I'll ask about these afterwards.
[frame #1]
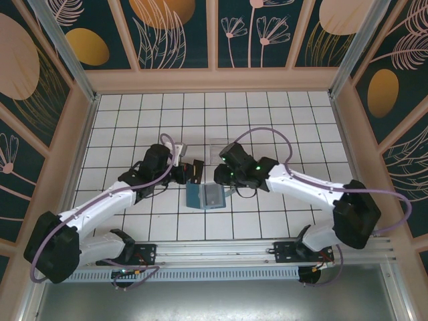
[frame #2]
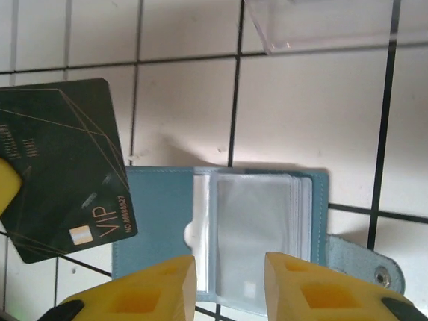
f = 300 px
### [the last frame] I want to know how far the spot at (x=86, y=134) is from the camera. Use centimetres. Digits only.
12.0

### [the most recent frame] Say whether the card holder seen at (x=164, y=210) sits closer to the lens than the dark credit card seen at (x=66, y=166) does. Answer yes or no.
no

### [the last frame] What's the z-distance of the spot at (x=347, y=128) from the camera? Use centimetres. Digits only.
18.2

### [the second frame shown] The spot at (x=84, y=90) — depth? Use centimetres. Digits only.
11.4

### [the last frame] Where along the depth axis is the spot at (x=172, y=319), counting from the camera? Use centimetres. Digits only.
6.1

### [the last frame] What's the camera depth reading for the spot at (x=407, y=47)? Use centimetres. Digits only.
16.6

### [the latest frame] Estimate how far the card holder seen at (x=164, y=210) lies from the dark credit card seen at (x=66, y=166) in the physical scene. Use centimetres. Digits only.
11.1

